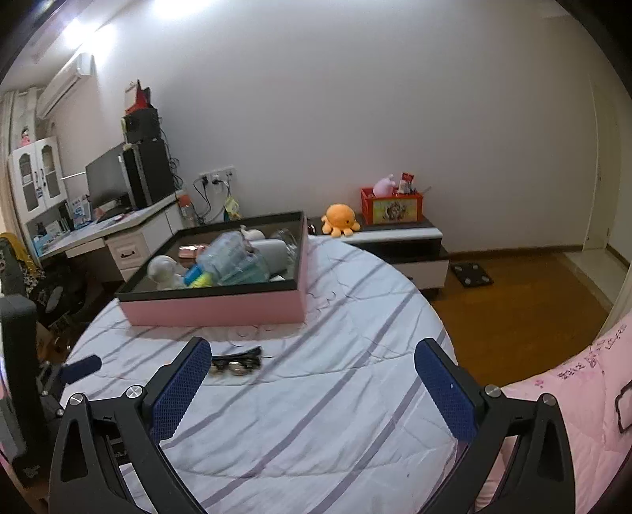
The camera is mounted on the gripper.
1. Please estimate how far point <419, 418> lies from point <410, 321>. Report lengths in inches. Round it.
Approx. 5 in
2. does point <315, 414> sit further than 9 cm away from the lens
Yes
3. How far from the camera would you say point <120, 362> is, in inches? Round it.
Approx. 9 in
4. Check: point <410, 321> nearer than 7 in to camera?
No
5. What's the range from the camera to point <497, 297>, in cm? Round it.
Approx. 119 cm
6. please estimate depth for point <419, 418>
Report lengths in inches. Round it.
Approx. 6 in
